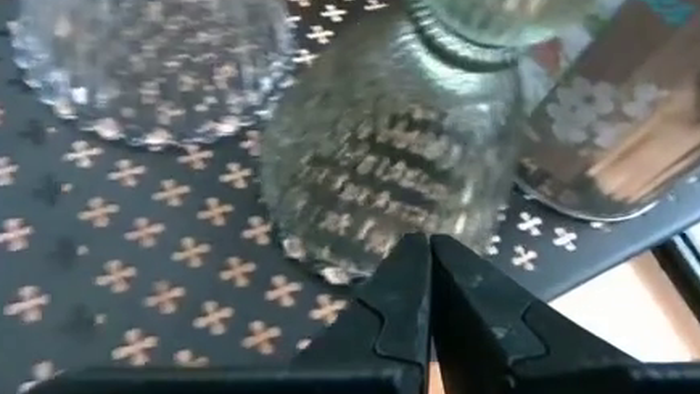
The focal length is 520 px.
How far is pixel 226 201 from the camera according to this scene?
0.426 ft

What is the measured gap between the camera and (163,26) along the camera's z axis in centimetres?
11.8

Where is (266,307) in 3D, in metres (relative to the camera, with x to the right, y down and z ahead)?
(-0.018, 0.025, 0.121)

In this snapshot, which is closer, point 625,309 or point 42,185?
point 42,185

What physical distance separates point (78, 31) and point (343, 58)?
6.0cm

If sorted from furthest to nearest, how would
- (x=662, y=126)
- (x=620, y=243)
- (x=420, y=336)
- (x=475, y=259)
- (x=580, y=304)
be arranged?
(x=580, y=304), (x=620, y=243), (x=662, y=126), (x=475, y=259), (x=420, y=336)

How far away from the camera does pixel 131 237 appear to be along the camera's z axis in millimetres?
121

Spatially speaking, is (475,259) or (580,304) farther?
(580,304)

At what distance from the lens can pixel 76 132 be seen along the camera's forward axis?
0.129m

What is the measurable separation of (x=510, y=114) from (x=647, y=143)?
39 mm

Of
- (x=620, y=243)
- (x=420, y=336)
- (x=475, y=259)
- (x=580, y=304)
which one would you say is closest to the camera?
(x=420, y=336)

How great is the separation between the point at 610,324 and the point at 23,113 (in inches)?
11.67

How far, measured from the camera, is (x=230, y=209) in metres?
0.129

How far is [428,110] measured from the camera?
0.100 meters

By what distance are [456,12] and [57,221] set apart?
0.095m

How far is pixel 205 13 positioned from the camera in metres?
0.120

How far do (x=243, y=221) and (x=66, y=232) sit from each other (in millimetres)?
38

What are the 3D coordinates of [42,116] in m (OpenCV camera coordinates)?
(-0.073, -0.019, 0.129)

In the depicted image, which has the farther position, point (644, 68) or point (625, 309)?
point (625, 309)

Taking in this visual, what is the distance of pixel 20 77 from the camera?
0.431ft

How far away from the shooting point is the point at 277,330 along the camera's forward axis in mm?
119

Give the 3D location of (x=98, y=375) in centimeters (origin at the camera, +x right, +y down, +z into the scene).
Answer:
(-1.7, 1.2, 3.7)
